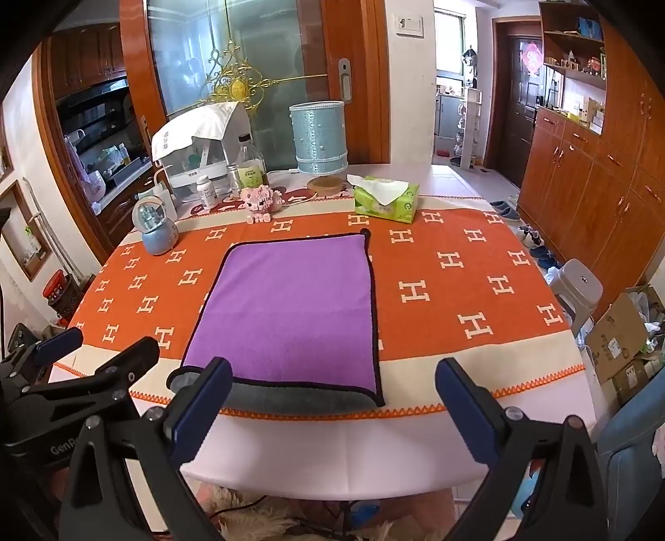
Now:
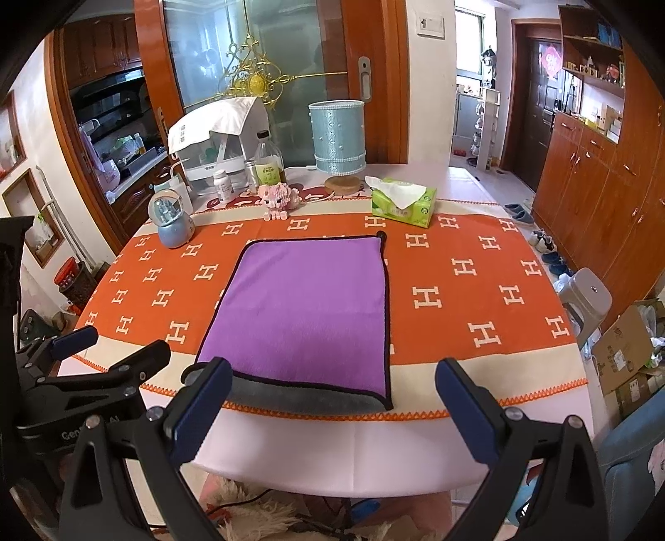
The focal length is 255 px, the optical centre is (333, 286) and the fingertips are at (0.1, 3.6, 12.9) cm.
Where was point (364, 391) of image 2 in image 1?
[353, 388]
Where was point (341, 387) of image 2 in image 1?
[329, 385]
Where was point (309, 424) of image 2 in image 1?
[298, 425]
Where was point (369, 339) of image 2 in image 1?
[355, 335]
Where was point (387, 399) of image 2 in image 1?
[378, 395]
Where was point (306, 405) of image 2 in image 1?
[292, 406]
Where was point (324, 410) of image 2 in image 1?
[312, 411]
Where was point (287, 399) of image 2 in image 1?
[272, 401]
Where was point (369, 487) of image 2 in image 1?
[364, 488]
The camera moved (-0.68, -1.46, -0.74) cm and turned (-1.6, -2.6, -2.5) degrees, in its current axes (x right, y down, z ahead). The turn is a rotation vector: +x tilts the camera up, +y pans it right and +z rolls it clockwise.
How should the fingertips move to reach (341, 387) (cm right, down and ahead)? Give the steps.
Match in image 1: (329, 385)
Lens distortion: small
Without the rotation = (329, 385) rotated by (1.6, 2.6, 2.5) degrees = (336, 377)
Parallax in y = 377 - 387 = -10 px
Pixels from centre = 377 - 286 = 91 px
Depth = (focal length * move down - pixels from centre * move ahead) / parallax = (255 * (-1.46) - 91 * (-0.74)) / (-10) = (-372.3 - (-67.34)) / (-10) = -304.96 / (-10) = 30.5 cm
Right of the camera: about 1.1 cm
Down from the camera: about 12.8 cm
From the fingertips = (right, down, depth) - fingertips = (1.1, 12.8, 30.5) - (0.1, 3.6, 12.9) = (1.0, 9.2, 17.6) cm
Would closing now pinch that exact spot? no
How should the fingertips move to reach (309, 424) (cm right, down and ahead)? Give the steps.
Match in image 1: (298, 425)
Lens distortion: large, but it has little effect on this depth
Without the rotation = (298, 425) rotated by (1.6, 2.6, 2.5) degrees = (304, 414)
Parallax in y = 414 - 424 = -10 px
Pixels from centre = 414 - 286 = 128 px
Depth = (focal length * move down - pixels from centre * move ahead) / parallax = (255 * (-1.46) - 128 * (-0.74)) / (-10) = (-372.3 - (-94.72)) / (-10) = -277.58 / (-10) = 27.8 cm
Right of the camera: about -3.0 cm
Down from the camera: about 16.9 cm
From the fingertips = (right, down, depth) - fingertips = (-3.0, 16.9, 27.8) - (0.1, 3.6, 12.9) = (-3.1, 13.3, 14.9) cm
Would closing now pinch that exact spot? no
